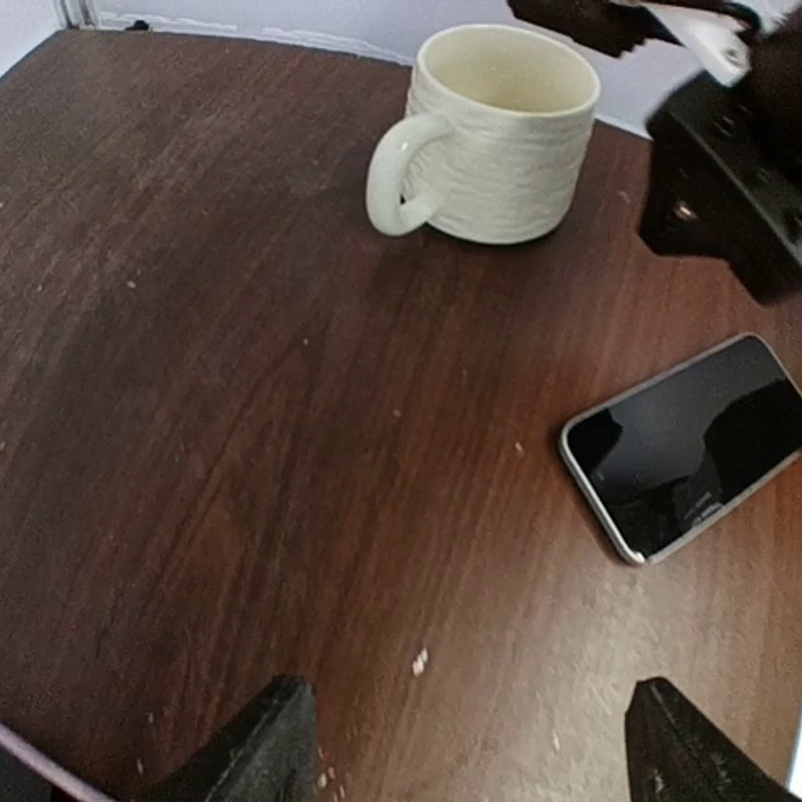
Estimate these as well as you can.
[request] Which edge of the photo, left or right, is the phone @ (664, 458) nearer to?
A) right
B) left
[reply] A
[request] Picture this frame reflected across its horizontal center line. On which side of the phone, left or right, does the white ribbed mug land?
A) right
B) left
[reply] B
